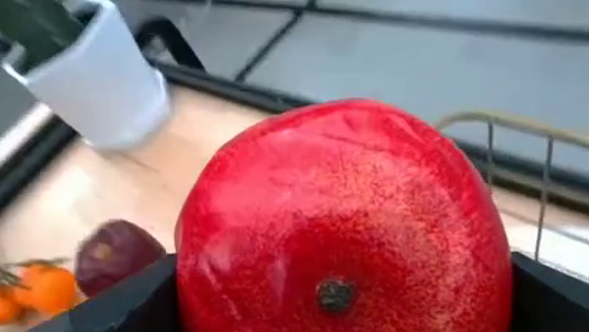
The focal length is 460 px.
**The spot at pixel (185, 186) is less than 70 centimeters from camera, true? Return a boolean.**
true

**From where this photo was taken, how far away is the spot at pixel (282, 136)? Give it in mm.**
90 millimeters

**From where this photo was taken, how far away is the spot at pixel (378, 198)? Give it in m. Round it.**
0.08 meters

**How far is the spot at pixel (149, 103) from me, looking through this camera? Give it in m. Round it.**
0.56 meters

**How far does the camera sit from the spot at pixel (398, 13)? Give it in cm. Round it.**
199 centimeters

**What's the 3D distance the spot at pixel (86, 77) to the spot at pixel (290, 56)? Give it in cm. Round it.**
168 centimeters

